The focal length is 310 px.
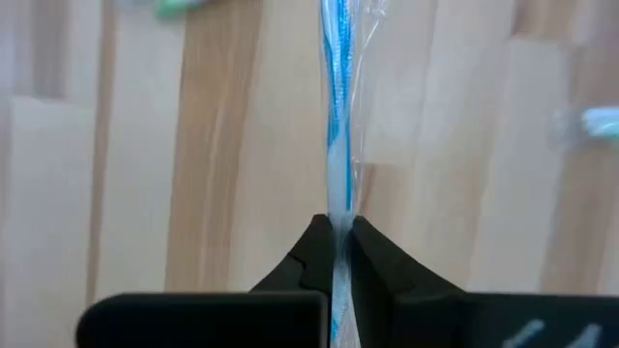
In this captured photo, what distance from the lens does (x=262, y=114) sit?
171mm

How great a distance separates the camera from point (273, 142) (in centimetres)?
17.3

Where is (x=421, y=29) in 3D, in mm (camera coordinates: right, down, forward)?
(61, -79, 170)

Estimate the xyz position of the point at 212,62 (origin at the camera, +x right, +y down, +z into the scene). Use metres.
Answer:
(-0.052, -0.060, 0.168)

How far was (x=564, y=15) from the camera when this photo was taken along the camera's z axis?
0.564 feet

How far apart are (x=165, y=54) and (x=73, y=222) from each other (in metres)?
0.107

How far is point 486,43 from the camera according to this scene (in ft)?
0.564

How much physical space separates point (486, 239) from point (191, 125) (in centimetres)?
18.0

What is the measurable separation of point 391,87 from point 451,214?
0.263ft

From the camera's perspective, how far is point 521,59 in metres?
0.173

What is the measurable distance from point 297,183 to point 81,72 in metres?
0.130

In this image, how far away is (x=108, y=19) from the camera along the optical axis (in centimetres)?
16.4

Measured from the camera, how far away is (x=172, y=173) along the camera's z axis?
0.566ft

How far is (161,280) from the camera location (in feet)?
0.584
